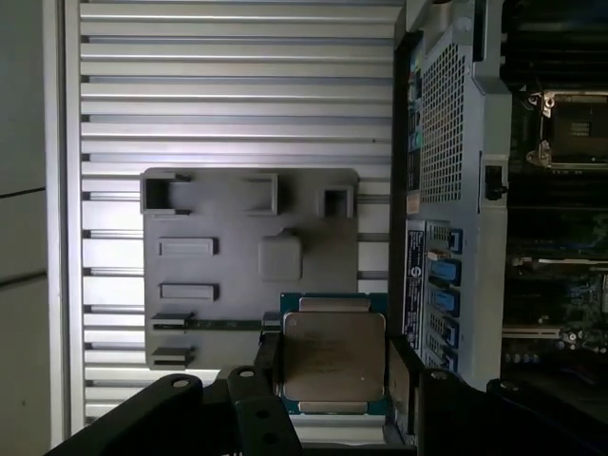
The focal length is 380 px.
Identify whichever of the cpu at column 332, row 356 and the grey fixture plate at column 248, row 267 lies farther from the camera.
the grey fixture plate
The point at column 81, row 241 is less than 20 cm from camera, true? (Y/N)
N
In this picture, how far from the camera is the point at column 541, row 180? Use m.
~0.361 m
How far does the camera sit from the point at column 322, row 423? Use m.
~0.394 m
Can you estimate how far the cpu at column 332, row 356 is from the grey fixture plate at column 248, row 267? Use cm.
~23.7 cm
